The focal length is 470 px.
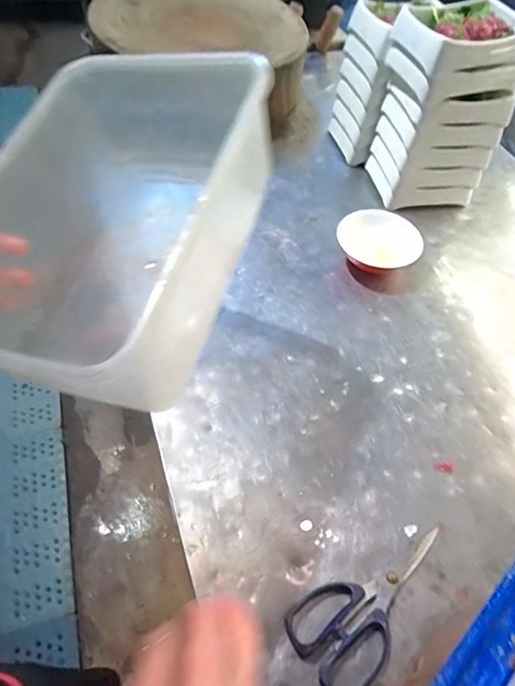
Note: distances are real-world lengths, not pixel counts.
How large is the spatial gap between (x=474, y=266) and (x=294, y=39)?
569mm

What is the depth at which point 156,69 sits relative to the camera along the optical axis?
0.428 m

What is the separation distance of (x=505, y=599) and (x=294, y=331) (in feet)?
1.331

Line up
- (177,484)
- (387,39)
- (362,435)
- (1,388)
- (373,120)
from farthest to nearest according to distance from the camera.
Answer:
1. (1,388)
2. (373,120)
3. (387,39)
4. (362,435)
5. (177,484)

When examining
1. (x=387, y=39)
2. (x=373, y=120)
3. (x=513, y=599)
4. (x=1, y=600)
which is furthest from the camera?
(x=1, y=600)

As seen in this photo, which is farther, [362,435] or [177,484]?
[362,435]

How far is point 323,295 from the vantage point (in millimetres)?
660

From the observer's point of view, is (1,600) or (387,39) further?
(1,600)

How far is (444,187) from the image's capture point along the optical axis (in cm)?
76.4

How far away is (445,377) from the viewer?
1.911 ft

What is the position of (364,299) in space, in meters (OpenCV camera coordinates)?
(0.152, -0.062, 0.659)

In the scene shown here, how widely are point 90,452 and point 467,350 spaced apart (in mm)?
1037

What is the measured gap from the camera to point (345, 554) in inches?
17.78

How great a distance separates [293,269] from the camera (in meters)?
0.686

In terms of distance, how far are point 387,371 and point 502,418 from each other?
0.468ft

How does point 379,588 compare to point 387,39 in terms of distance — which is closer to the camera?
point 379,588

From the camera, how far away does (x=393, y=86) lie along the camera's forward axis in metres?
0.737

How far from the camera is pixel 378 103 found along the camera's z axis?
2.512 feet

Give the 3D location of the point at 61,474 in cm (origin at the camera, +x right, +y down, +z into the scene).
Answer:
(-51.7, 34.9, 123.6)

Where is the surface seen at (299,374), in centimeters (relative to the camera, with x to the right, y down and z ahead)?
(5.3, 3.9, 57.2)

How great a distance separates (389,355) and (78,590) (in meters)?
0.979

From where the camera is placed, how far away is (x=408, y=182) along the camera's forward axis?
740 millimetres

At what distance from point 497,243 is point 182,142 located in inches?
21.27
